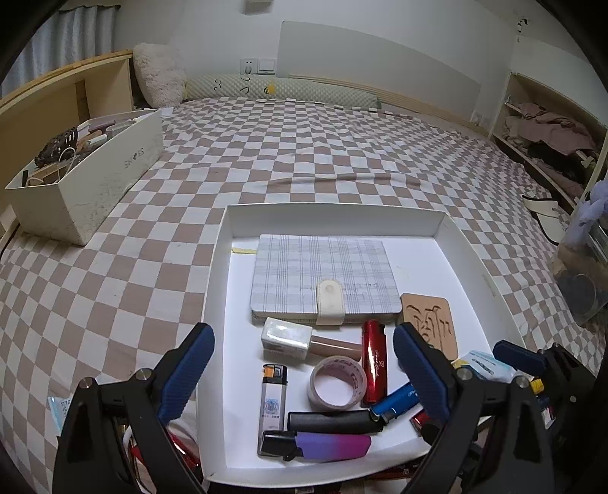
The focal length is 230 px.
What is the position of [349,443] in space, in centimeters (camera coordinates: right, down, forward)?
(3.5, 13.6, 13.1)

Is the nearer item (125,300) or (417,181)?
(125,300)

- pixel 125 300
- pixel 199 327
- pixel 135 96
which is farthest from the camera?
pixel 135 96

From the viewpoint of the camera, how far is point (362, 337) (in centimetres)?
20.7

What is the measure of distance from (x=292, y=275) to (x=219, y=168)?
295 mm

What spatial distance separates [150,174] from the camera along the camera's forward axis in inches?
14.77

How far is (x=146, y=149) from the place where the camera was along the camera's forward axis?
1.166ft

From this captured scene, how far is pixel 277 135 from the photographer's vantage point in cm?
53.2

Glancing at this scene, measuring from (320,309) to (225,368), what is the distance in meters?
0.101

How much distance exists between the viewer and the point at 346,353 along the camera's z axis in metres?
0.178

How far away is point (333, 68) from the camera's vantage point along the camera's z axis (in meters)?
0.828

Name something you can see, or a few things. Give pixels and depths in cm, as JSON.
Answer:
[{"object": "white tray", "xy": [334, 214], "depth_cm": 28.6}, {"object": "checked bedspread", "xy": [304, 151], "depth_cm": 47.1}, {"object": "purple-pink lighter", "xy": [323, 447], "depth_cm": 12.7}, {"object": "black cylinder", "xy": [330, 422], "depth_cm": 14.8}]

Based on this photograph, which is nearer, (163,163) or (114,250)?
(114,250)

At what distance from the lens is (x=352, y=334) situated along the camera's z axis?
213mm

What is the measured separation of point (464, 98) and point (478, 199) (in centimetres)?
103.7

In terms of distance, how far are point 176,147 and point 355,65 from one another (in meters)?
0.945

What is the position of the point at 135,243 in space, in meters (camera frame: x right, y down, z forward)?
(-0.228, -0.024, 0.260)

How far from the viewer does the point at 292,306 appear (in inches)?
8.20
